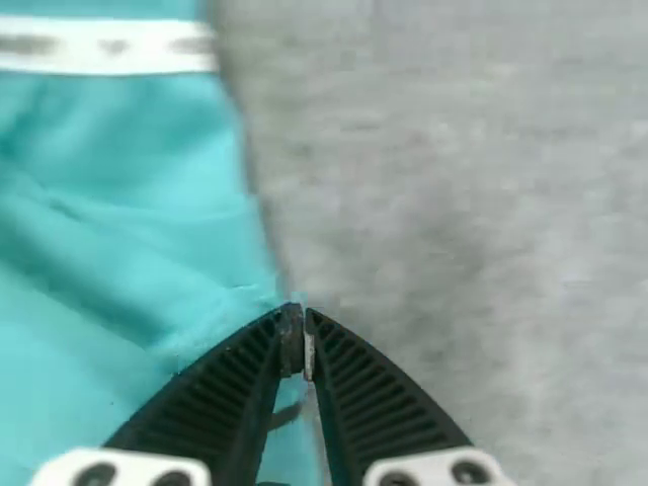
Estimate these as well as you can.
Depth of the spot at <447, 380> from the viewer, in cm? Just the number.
15.3
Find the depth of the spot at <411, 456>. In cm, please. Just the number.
7.8
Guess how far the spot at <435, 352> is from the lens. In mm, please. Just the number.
150
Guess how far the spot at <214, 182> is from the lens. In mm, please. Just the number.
115
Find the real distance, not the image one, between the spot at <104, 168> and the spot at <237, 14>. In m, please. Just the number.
0.050
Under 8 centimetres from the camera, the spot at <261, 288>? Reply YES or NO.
NO
